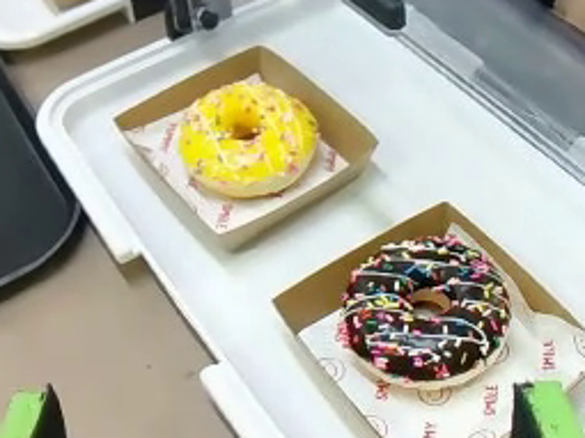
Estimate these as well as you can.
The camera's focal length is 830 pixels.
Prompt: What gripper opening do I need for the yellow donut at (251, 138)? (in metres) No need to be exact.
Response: Around 0.09m.

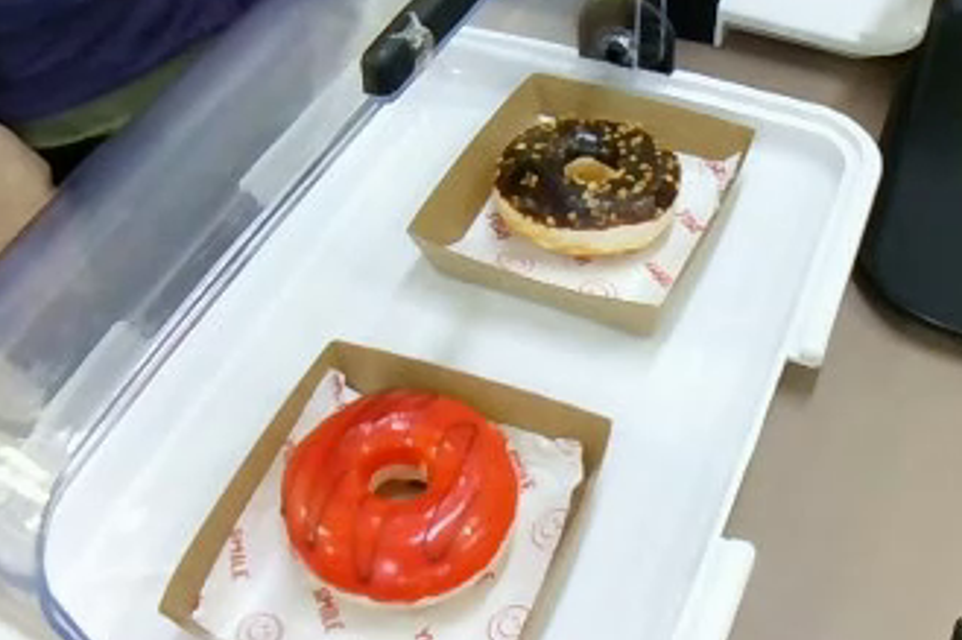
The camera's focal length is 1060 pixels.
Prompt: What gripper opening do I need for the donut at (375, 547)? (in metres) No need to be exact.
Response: Around 0.09m.

